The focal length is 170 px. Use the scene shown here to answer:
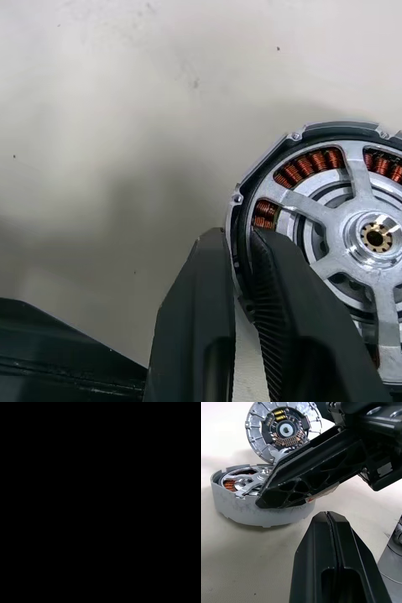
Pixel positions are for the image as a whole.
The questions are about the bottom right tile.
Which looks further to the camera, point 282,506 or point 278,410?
point 278,410

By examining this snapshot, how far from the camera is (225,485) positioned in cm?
14.1

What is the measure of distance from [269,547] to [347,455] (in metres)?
0.094

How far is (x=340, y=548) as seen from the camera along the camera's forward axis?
2.44 inches

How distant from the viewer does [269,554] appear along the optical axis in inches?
5.12

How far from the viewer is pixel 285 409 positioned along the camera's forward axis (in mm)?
152

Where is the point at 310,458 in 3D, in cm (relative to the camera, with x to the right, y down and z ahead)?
(0.5, -2.5, 9.4)

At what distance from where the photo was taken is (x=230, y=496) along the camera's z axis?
0.126m

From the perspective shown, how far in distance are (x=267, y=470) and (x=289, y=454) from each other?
0.053 m

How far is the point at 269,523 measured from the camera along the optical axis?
13.5 centimetres

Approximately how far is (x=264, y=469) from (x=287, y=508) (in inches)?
2.05

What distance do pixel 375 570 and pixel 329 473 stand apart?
0.054 m

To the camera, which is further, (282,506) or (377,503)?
(377,503)

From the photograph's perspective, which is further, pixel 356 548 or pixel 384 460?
pixel 384 460

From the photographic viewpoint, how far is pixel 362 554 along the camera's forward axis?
61mm

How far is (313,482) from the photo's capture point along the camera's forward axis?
9.4cm

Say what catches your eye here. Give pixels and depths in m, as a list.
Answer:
- lid (283, 431): 0.159 m
- housing (241, 509): 0.126 m

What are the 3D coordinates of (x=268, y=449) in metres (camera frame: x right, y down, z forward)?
(-0.032, -0.053, 0.164)
